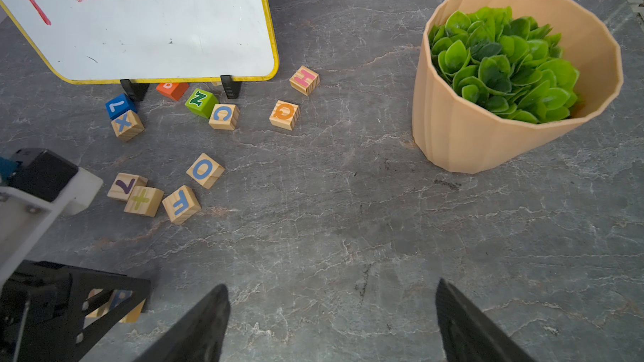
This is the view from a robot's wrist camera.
Operator: The leafy plant pot located at (466, 139) is the target. How far do I shift sideways and vertically to align? Round it.
Robot: Right 4 inches and up 1 inch
Operator: In the end effector's frame, what displacement reaches the blue-lettered cube located at (119, 104)? Round it.
Robot: Left 12 inches, up 0 inches and forward 11 inches
Operator: How far do the arm's fingertips sit from the whiteboard located at (141, 18)? Round it.
Robot: Approx. 15 inches
Operator: Quick one: fingertip distance to the block located at (205, 171)? Round it.
Robot: Approx. 10 inches
Operator: Work out how far the leafy plant pot located at (466, 139) is from the camera's viewpoint. Round it.
Robot: Approx. 8 inches
